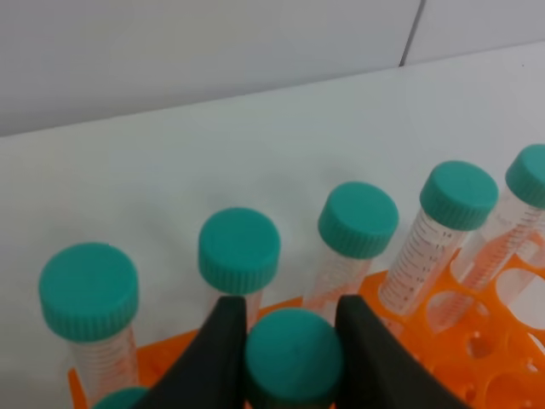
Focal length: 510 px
Question: How far is the test tube at 294,356 from the spot at 502,239, in cm?
Answer: 11.6cm

Question: How far is the spot at 243,203 from the spot at 360,164, in cm?
Answer: 9.5cm

Question: How far is the spot at 359,304 from the spot at 309,260, in cm?
Answer: 17.6cm

